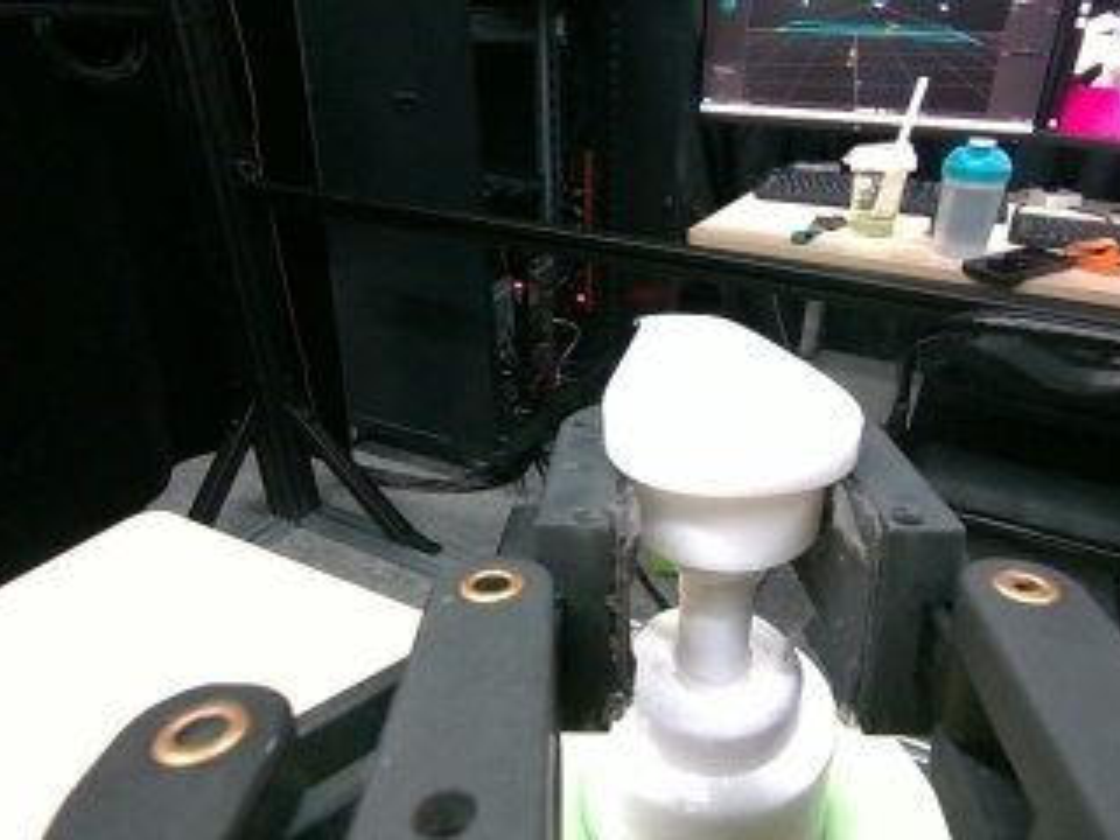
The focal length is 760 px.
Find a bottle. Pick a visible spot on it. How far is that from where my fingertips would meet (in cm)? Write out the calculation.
Where the fingertips would meet: at (705, 463), depth ≈ 11.2 cm
Bottle: at (974, 166), depth ≈ 101.5 cm
Ahead = object depth - fingertip depth = 101.5 - 11.2 = 90.3 cm
Right of the fingertips ≈ 43.2 cm
Down from the fingertips ≈ -34.5 cm
Total distance = √(ahead² + right² + down²) = √(90.3² + 43.2² + (-34.5)²) = 105.9 cm
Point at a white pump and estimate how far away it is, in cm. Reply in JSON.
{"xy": [733, 428], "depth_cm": 8.5}
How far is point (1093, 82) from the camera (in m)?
1.221
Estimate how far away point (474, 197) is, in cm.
152.7
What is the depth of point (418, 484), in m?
1.834
